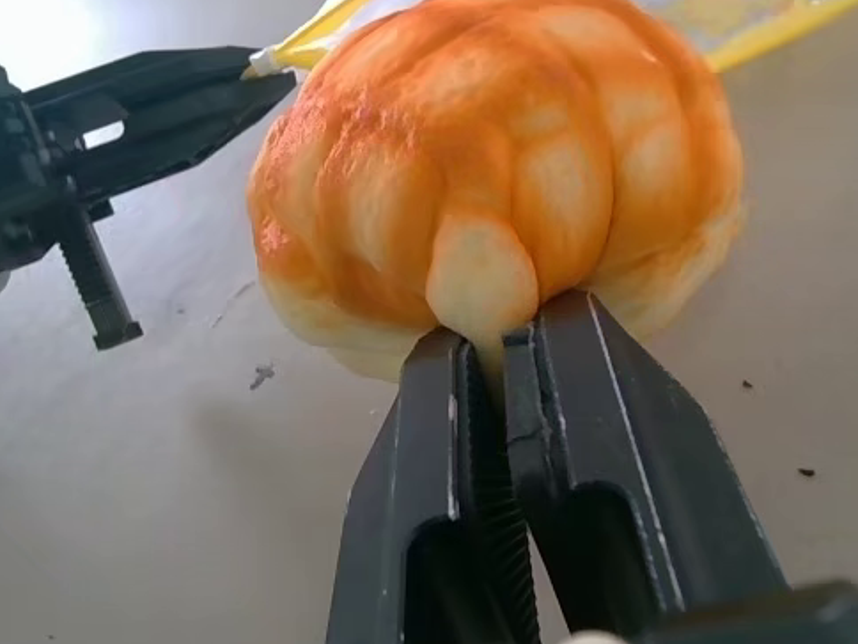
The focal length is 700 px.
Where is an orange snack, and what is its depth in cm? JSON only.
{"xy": [514, 142], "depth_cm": 8.3}
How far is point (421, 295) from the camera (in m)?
0.086
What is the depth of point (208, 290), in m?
0.265
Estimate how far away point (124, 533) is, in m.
0.217
